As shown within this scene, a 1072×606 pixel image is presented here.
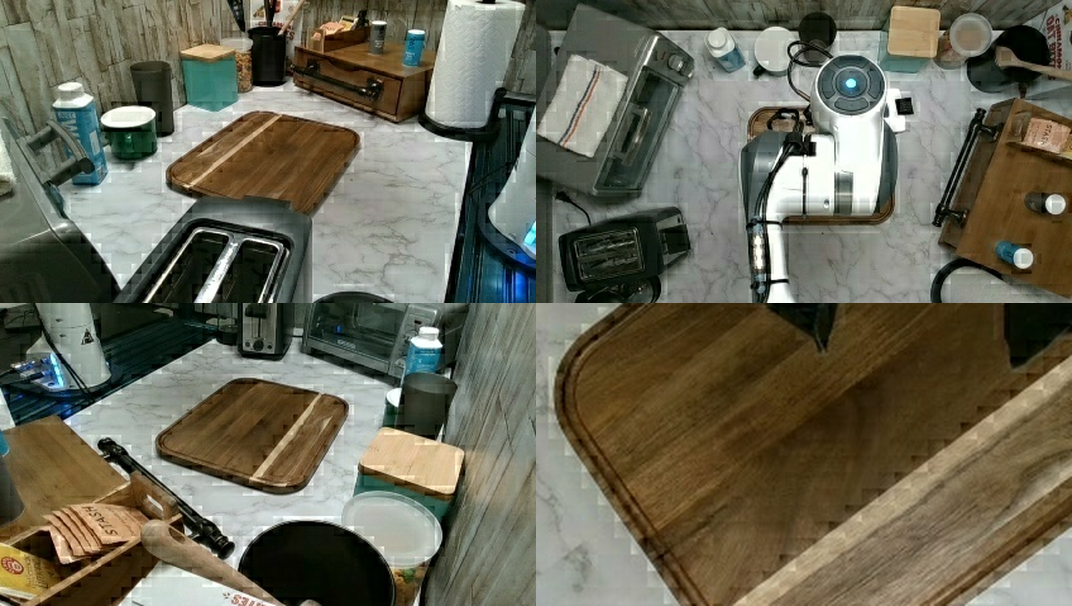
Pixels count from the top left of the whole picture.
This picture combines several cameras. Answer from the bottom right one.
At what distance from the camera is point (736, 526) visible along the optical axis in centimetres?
43.9

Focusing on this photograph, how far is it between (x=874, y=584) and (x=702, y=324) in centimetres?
22.2

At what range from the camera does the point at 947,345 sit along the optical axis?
44.2 centimetres

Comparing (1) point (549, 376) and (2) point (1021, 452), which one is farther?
(1) point (549, 376)

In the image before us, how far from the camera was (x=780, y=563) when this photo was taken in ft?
1.423

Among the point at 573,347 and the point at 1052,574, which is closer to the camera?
the point at 1052,574

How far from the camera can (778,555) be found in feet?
1.425

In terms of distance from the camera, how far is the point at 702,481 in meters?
0.446

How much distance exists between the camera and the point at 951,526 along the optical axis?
0.428m

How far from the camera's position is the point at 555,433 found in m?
0.471

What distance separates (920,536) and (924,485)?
3.5 cm

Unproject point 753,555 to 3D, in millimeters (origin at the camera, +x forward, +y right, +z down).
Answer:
(436, -35, 70)

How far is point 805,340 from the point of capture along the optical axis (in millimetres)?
452

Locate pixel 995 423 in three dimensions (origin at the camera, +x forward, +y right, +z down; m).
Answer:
(0.432, 0.129, -0.021)

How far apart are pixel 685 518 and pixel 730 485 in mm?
39

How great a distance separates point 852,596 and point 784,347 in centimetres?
18.0

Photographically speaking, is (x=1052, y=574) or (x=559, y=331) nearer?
(x=1052, y=574)
